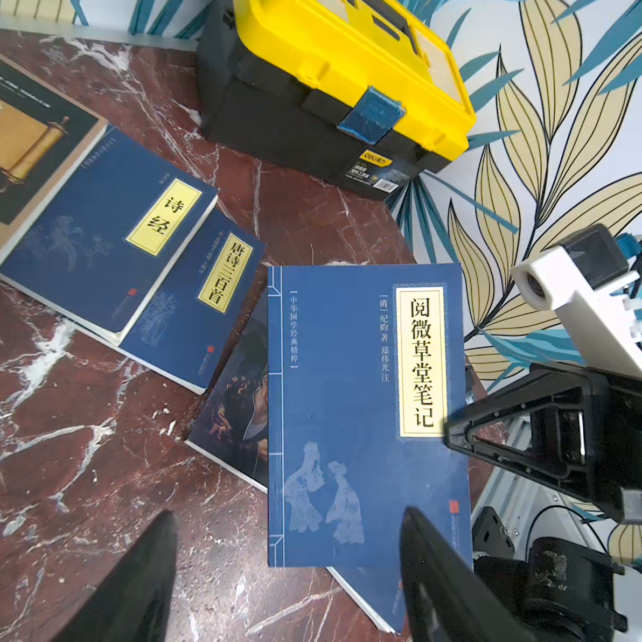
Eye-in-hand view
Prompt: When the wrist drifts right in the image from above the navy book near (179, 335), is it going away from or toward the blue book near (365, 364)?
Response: toward

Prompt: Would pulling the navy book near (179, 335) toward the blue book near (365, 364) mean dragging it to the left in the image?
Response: no

